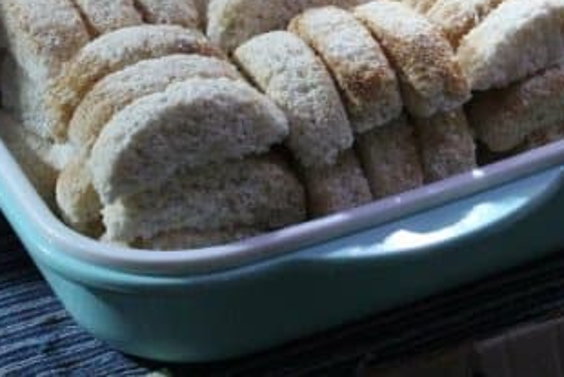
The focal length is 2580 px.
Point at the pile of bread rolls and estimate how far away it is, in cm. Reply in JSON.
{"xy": [251, 13], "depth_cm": 134.6}
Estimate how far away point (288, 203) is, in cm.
128.8
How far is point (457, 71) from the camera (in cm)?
132.1
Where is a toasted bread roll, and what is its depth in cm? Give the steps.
Position in the image: (208, 206)
Endpoints: (104, 226), (301, 188)
Size in the image = sqrt((301 - 104)^2 + (226 - 188)^2) = 201 px
True size: about 9.9 cm
Depth = focal length * true size / size in the image = 2580 * 9.9 / 201 = 127.1 cm
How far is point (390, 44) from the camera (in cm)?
132.3
